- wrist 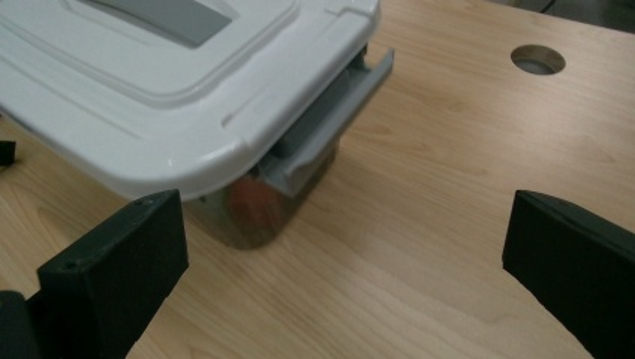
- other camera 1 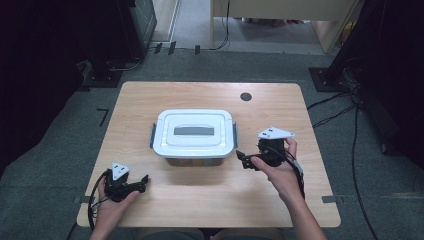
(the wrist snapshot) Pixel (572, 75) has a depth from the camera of 30.9 centimeters.
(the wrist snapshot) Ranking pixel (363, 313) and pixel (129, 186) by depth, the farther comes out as pixel (363, 313).
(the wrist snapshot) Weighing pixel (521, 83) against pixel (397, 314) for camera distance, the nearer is pixel (397, 314).
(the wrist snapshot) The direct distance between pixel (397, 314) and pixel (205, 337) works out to 12.2 centimeters.
